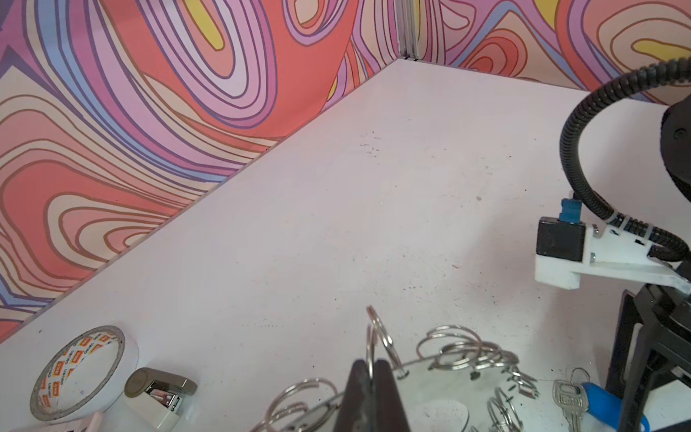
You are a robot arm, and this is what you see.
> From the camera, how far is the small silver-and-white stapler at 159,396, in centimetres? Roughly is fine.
About 35 cm.
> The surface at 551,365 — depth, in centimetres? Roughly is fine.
About 30 cm.
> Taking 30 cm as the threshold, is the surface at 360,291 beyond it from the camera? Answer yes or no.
Yes.
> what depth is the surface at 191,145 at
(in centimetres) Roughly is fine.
About 59 cm.
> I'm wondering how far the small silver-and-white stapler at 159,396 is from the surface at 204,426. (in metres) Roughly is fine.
About 0.05 m.
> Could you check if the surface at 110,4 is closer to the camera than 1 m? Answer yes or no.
Yes.
